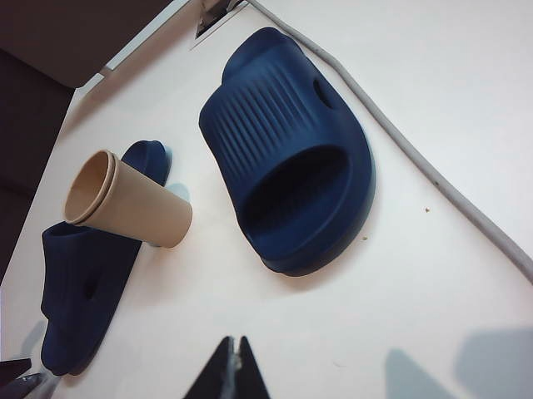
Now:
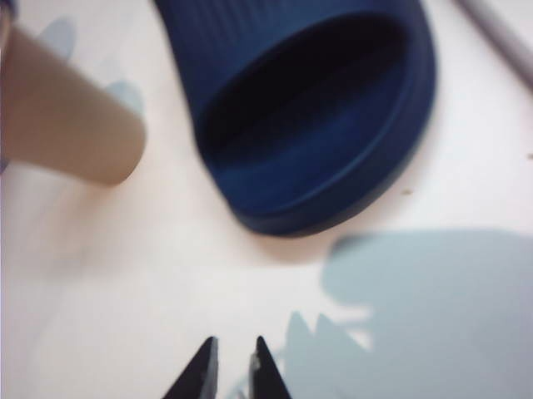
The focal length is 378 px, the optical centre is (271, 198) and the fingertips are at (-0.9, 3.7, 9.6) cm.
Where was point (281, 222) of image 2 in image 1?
[289, 262]
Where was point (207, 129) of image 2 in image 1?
[244, 214]
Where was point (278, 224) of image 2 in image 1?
[288, 264]
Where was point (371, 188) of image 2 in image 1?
[340, 236]
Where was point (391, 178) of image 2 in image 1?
[351, 230]
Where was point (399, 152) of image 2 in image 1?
[353, 214]
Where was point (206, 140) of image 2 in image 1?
[244, 220]
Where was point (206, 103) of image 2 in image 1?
[241, 200]
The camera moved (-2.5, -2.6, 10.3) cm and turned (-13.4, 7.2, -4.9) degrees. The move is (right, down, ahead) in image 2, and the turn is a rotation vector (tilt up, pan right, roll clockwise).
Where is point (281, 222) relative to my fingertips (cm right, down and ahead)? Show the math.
Match in image 1: (289, 262)
Lens distortion: small
Corrected for the turn = (289, 262) rotated by (13.4, -7.2, 4.9) degrees = (240, 172)
Parallax in y = 172 - 222 = -50 px
Pixels from centre = 172 - 198 = -26 px
Depth = (focal length · move down - pixels from centre · move ahead) / parallax = (378 · (-2.6) - (-26) · 10.3) / (-50) = (-982.8 - (-267.8)) / (-50) = -715 / (-50) = 14.3 cm
Right of the camera = (x - centre x) · depth / focal length = (281 - 271) · 14.3 / 378 = 0.4 cm
Down from the camera = (y - centre y) · depth / focal length = (222 - 198) · 14.3 / 378 = 0.9 cm
Offset = (right, down, depth) - fingertips = (0.4, 0.9, 14.3) - (-0.9, 3.7, 9.6) = (1.3, -2.8, 4.7) cm
Between the fingers? no
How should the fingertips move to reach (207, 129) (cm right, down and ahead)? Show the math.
Match in image 1: (244, 214)
Lens distortion: small, but the parallax is too slight for a reliable depth
Depth by eye ≈ 16.2 cm
Right of the camera = (x - centre x) · depth / focal length = (207 - 271) · 16.2 / 378 = -2.7 cm
Down from the camera = (y - centre y) · depth / focal length = (129 - 198) · 16.2 / 378 = -3.0 cm
Offset = (right, down, depth) - fingertips = (-2.7, -3.0, 16.2) - (-0.9, 3.7, 9.6) = (-1.8, -6.7, 6.6) cm
Between the fingers? no
